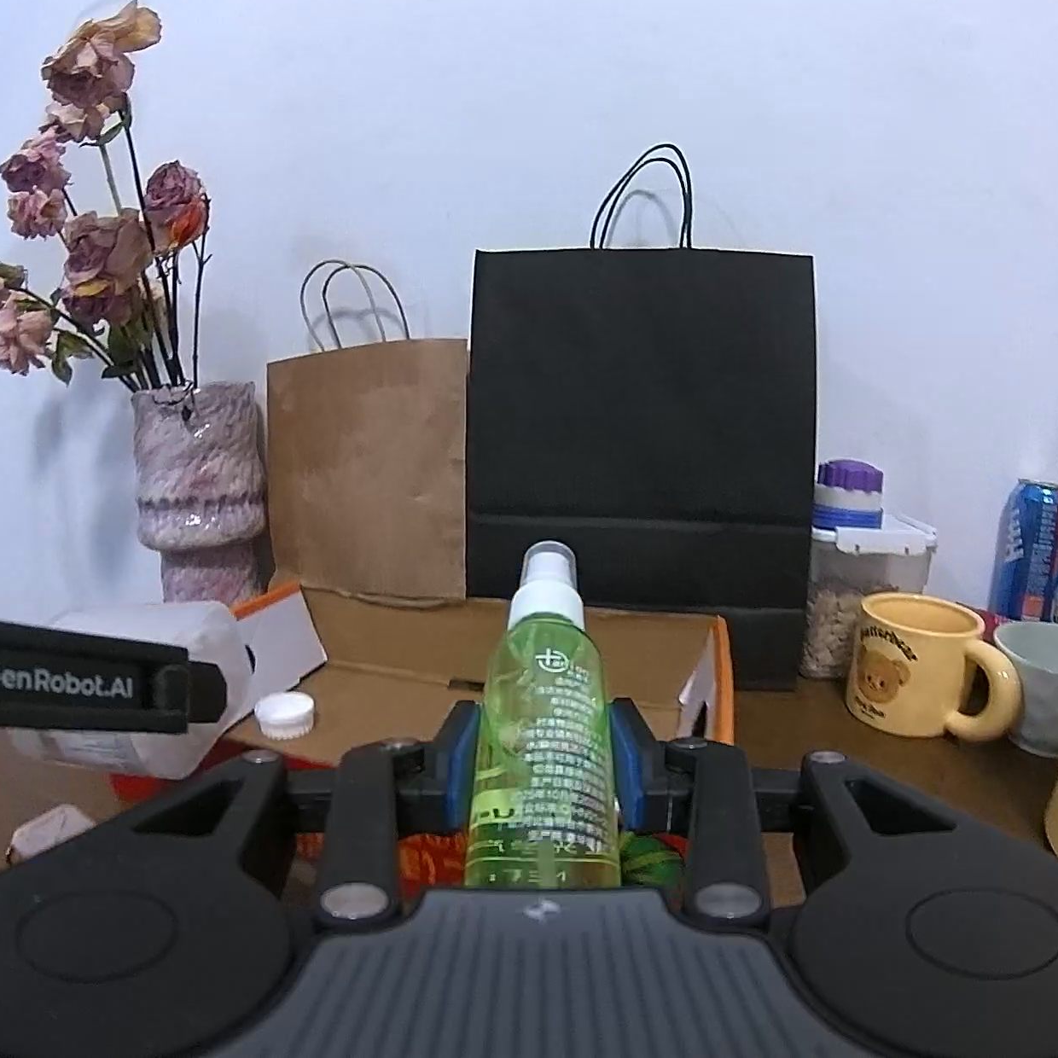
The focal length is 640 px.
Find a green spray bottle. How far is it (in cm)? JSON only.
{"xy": [543, 743], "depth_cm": 12.0}
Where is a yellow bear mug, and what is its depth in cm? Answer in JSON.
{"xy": [915, 675], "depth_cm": 36.3}
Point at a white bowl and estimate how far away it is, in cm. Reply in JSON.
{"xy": [1051, 683], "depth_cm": 30.1}
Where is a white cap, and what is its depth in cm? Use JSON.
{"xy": [285, 715], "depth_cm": 38.2}
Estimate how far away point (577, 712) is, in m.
0.129
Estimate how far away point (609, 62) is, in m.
0.466
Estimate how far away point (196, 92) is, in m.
0.514
